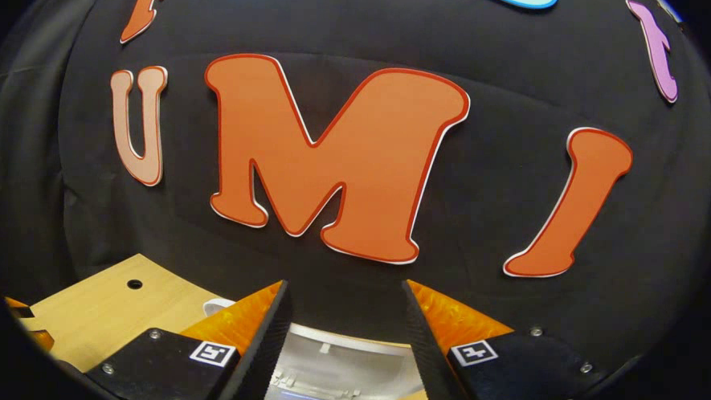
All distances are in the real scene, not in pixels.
* **distance between point (207,141) and point (154,143):** 15.1 cm
* **farther from camera (point (521,33) vs point (221,26)):** point (221,26)
* **distance from camera to point (362,259):** 35.5 cm
* **camera range to point (416,249):** 32.8 cm
* **Distance (point (221,26), point (521,33)):** 38.5 cm
